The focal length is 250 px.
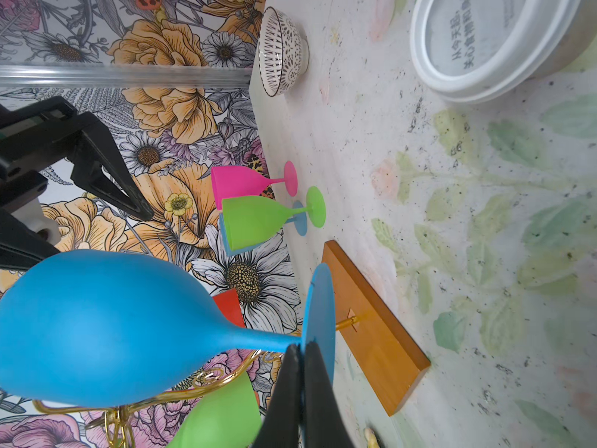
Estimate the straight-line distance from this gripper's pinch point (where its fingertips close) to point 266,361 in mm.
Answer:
620

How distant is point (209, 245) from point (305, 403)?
2.099ft

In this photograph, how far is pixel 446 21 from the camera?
0.436 ft

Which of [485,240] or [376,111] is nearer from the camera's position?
[485,240]

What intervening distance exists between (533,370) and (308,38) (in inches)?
17.92

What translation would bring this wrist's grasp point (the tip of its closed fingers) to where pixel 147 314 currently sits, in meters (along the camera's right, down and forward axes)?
(-0.061, -0.014, 0.007)

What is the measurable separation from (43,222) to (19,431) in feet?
1.706

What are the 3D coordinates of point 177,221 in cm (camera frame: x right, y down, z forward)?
(-31.0, -0.7, 65.2)

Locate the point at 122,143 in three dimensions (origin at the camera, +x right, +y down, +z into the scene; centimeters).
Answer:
(-45.2, -19.5, 65.3)

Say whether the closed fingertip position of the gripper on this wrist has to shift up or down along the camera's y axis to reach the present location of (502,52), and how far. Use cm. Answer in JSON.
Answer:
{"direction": "up", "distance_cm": 11.7}

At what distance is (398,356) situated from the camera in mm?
303

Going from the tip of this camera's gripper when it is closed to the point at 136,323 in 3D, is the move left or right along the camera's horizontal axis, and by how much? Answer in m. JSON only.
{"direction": "left", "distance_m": 0.064}

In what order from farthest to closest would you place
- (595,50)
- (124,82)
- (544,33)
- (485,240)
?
(124,82) > (485,240) > (595,50) > (544,33)

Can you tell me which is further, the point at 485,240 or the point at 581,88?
the point at 485,240

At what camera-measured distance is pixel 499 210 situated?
18.9 cm

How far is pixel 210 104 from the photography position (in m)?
0.753

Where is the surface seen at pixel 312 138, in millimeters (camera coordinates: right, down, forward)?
(24, -141, 439)

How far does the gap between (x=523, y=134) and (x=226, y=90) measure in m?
0.795

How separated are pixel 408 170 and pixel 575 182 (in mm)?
127

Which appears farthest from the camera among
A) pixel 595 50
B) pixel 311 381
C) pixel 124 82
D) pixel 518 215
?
pixel 124 82

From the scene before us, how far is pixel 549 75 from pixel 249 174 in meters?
0.433

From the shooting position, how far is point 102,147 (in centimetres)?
20.0

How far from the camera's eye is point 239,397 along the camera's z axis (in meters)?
0.354

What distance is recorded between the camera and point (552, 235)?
16.4 centimetres

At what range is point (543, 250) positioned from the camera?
0.558 ft

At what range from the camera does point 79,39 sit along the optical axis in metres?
0.571

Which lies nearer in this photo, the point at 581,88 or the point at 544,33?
the point at 544,33
